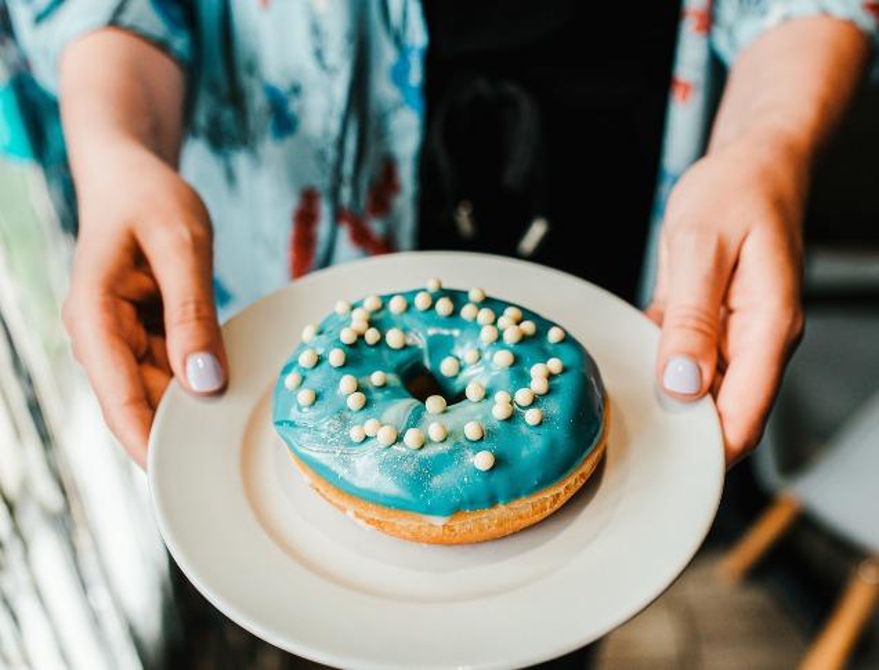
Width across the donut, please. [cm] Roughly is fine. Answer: 10 cm
